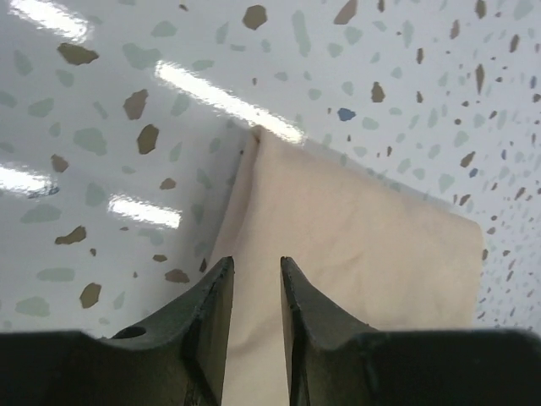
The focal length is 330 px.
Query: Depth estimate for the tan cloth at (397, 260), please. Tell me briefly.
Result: Around 31.8 cm.
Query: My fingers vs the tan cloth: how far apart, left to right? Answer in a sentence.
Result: It's 12.6 cm to the right.
